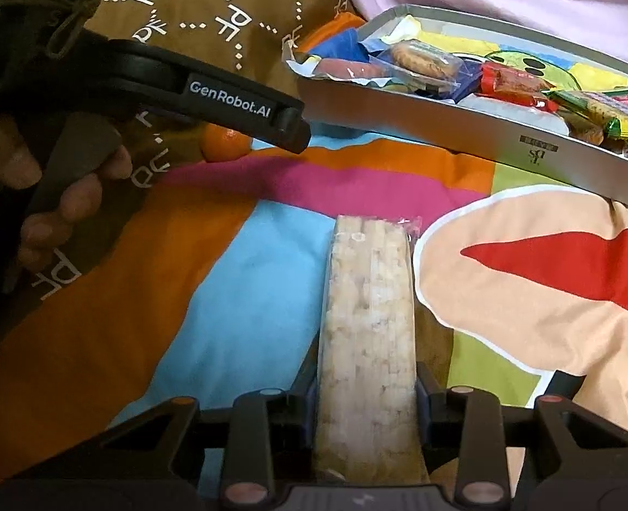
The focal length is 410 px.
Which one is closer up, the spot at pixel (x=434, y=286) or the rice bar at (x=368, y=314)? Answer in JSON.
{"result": "rice bar at (x=368, y=314)"}
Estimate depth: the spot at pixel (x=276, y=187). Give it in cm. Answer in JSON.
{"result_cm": 22.9}
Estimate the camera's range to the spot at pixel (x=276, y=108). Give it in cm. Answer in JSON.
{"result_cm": 15.2}
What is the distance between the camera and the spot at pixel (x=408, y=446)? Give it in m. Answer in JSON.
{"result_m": 0.099}
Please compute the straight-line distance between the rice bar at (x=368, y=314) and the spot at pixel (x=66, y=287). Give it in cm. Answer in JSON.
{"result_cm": 15.5}
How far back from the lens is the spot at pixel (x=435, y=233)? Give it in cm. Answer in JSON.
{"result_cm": 21.0}
